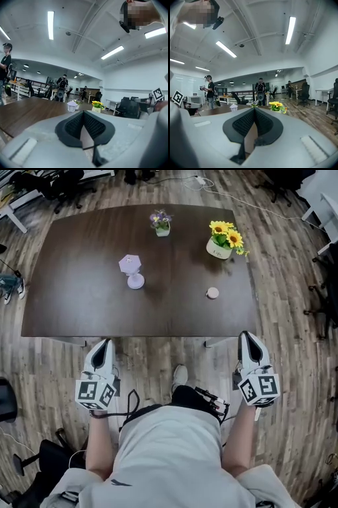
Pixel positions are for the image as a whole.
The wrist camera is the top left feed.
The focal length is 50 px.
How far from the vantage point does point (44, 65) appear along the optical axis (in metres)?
3.949

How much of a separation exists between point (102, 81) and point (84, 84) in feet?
7.577

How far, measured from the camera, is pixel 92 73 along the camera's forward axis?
135.68 inches

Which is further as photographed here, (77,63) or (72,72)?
(72,72)

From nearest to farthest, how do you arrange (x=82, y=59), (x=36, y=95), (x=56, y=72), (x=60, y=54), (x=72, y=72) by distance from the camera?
(x=36, y=95)
(x=60, y=54)
(x=82, y=59)
(x=56, y=72)
(x=72, y=72)

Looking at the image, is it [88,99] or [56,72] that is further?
[88,99]

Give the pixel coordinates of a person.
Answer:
(2,74)

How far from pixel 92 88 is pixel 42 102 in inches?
183.43

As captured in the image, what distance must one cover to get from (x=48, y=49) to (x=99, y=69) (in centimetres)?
388.0

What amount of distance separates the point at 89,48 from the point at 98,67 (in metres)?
1.615

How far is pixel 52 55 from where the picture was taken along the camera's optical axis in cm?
240.1

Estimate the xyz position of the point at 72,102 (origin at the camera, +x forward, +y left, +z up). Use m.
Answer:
(0.350, 0.087, -0.140)

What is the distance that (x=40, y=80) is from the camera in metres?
4.003

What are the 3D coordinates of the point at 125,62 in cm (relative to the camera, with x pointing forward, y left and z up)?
(233.0, -246.4, 125.9)

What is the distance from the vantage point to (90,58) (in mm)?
3408

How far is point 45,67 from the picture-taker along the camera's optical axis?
4.026m

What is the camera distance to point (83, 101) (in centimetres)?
434.5

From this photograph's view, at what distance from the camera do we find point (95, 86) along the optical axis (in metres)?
4.686
